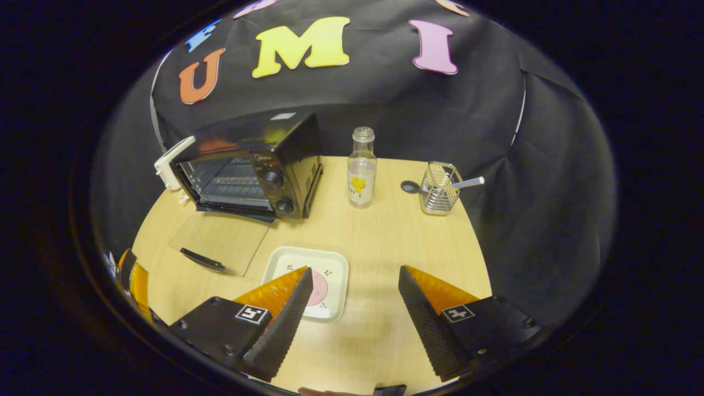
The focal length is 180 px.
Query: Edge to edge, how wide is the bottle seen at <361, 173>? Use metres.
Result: 0.058 metres
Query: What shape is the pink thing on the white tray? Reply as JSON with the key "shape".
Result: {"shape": "round"}
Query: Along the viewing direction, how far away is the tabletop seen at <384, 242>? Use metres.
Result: 0.343 metres
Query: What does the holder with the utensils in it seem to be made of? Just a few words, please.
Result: Shiny metal wire
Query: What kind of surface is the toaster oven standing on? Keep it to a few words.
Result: A light wooden tabletop
